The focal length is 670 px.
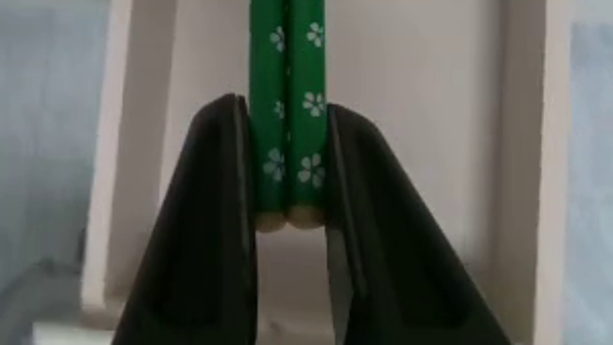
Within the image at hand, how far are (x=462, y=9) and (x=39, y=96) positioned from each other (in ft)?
2.31

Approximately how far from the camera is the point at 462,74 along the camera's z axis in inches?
25.91

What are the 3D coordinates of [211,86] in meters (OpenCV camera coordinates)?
(-0.098, -0.088, 0.676)

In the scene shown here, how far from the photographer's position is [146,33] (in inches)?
23.27

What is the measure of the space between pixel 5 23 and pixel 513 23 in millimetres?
829

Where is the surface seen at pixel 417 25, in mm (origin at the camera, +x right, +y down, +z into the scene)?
(107, -145, 665)

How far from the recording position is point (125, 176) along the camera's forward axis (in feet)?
1.87

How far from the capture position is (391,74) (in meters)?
0.67

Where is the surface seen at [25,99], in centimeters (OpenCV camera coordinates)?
(-46.3, -12.1, 105.4)

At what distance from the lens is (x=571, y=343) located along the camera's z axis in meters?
1.01

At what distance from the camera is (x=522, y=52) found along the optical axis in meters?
0.58

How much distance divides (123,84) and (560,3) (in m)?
0.35

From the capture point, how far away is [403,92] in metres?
0.66

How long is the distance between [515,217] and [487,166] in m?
0.09

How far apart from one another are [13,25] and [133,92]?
625mm

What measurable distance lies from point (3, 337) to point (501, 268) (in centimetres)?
59.1

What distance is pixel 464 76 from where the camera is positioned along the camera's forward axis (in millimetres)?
658

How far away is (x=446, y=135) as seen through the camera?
2.149 feet
